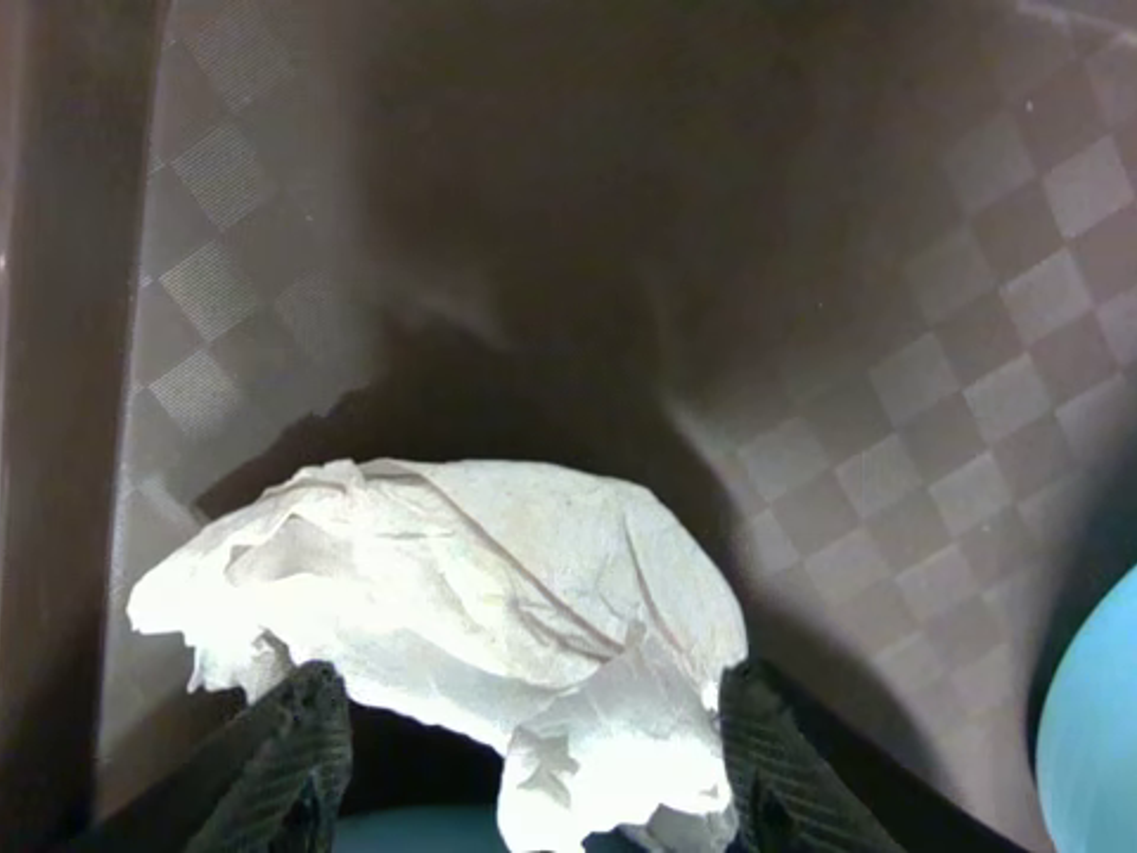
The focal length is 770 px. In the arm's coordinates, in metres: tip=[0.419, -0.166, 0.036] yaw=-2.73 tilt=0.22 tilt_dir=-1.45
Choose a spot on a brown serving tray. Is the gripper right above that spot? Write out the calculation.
Brown serving tray: pixel (877, 261)
Spot straight below the gripper: (518, 691)
Error right in the image: about 0.060 m
Error up in the image: about 0.053 m
Image right, in the arm's axes = (cos(yaw), sin(yaw)) = (cos(-2.73), sin(-2.73)) = (-0.916, -0.400)
Image up, in the arm's axes = (-sin(yaw), cos(yaw)) = (0.400, -0.916)
Move = error right * image right + error up * image up = 0.060 * (-0.916, -0.400) + 0.053 * (0.400, -0.916) = (-0.034, -0.073) m
New position = tip + move = (0.419, -0.166) + (-0.034, -0.073) = (0.385, -0.239) m
Length of the move = sqrt((-0.034)^2 + (-0.073)^2) = 0.081 m
Lined up (within 0.02 m)? 0.081 >= 0.02, so no
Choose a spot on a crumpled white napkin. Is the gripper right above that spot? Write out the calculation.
Crumpled white napkin: pixel (472, 591)
Spot straight below the gripper: (518, 691)
Error right in the image: about -0.005 m
Error up in the image: about 0.010 m
Image right, in the arm's axes = (cos(yaw), sin(yaw)) = (cos(-2.73), sin(-2.73)) = (-0.916, -0.400)
Image up, in the arm's axes = (-sin(yaw), cos(yaw)) = (0.400, -0.916)
Move = error right * image right + error up * image up = -0.005 * (-0.916, -0.400) + 0.010 * (0.400, -0.916) = (0.009, -0.007) m
New position = tip + move = (0.419, -0.166) + (0.009, -0.007) = (0.428, -0.173) m
Length of the move = sqrt(0.009^2 + (-0.007)^2) = 0.011 m
Lined up (within 0.02 m)? 0.011 < 0.02, so yes
